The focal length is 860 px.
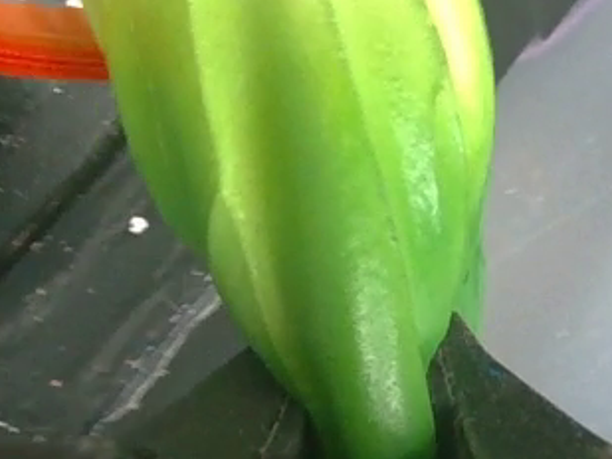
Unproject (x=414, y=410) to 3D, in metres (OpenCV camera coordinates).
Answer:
(0.012, 0.019, 0.090)

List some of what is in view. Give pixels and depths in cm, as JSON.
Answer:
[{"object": "leafy green vegetable", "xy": [294, 64], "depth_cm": 8.8}]

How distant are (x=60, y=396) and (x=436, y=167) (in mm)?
239

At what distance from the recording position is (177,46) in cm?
9.1

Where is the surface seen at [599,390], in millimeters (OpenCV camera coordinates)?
(186, 102, 530)

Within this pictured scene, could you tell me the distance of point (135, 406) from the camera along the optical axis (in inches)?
12.62

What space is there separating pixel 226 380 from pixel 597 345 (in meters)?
0.462

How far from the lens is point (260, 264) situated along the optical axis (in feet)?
0.296

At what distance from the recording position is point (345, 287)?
89 mm

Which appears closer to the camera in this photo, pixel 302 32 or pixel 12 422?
pixel 302 32

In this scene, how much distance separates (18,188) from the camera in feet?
0.915

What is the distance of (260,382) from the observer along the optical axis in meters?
0.095

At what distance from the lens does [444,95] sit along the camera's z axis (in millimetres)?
96

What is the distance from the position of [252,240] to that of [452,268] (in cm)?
2.5

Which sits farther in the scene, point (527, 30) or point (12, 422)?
point (527, 30)

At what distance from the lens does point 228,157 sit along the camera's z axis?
0.090m

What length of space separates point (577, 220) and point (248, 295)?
41.3 centimetres

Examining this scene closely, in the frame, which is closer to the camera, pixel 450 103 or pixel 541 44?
pixel 450 103
